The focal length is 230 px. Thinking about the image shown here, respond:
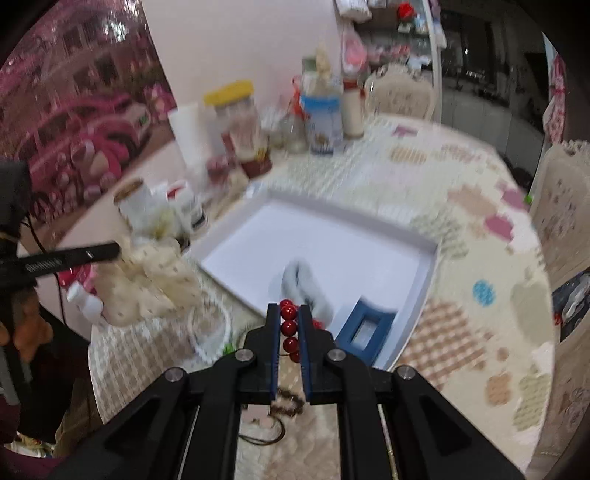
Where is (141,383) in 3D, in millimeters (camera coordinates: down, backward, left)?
(192, -241, 211)

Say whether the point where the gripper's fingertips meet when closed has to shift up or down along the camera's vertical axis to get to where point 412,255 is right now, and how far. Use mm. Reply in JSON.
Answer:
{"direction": "up", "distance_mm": 32}

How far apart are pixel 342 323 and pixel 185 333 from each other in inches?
8.64

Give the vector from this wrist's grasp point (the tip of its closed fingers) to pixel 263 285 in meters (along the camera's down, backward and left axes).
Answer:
(0.012, -0.194, 0.032)

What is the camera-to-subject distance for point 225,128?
0.47 meters

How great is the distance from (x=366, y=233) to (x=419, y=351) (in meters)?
0.20

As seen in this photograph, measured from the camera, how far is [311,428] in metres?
0.18

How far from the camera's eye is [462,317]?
0.22m

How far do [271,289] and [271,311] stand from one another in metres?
0.20

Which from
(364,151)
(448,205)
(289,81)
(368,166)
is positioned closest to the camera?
(448,205)

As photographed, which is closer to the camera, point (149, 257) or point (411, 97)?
point (149, 257)

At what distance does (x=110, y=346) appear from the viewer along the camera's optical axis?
0.945 feet

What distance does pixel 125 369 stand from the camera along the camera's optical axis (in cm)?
25.7

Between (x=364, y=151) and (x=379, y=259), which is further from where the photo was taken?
(x=364, y=151)

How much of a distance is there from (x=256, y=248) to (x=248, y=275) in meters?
0.06

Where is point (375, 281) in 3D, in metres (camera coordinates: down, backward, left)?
(0.039, -0.285, -0.123)

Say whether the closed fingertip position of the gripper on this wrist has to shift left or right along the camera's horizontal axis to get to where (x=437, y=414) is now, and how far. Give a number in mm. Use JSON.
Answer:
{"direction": "right", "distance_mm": 48}

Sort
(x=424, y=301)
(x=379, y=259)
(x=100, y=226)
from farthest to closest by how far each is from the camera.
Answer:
(x=100, y=226) > (x=379, y=259) > (x=424, y=301)

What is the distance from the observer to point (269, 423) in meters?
0.19

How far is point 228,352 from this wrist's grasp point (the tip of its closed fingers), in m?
0.17

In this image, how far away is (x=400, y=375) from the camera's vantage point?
65mm

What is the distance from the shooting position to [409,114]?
3.583ft

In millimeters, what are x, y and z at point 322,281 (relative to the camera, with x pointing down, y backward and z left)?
(39, -306, -52)

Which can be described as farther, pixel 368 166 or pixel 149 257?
pixel 368 166

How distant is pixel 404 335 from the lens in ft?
0.70

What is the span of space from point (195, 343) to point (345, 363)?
268mm

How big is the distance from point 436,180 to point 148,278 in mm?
572
